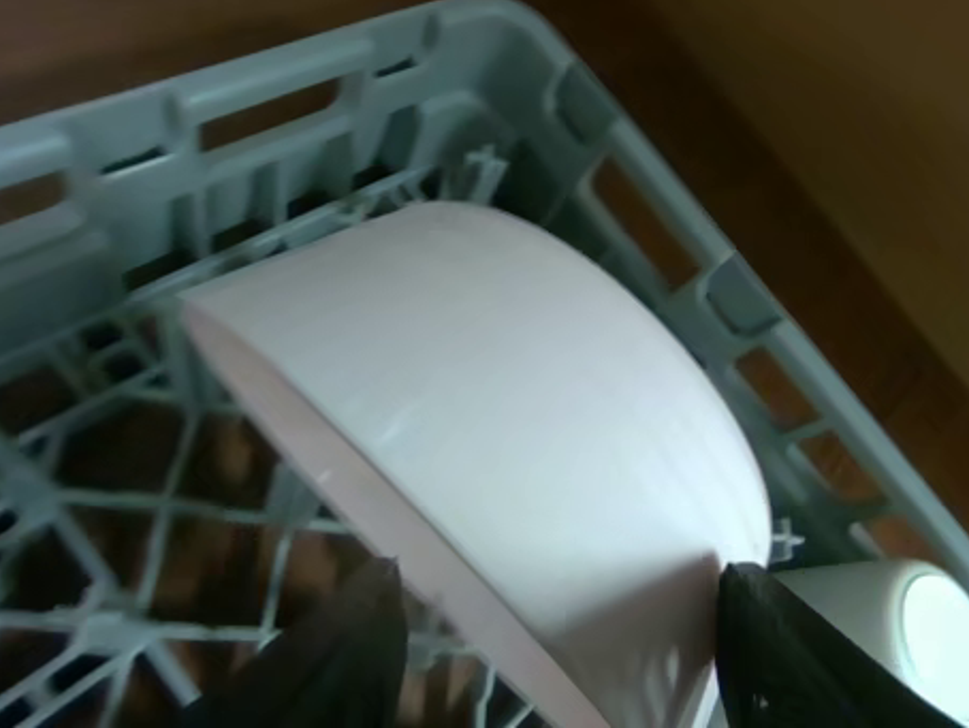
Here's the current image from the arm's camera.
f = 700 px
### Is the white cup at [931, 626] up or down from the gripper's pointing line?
down

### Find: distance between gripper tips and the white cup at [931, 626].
19.1 centimeters

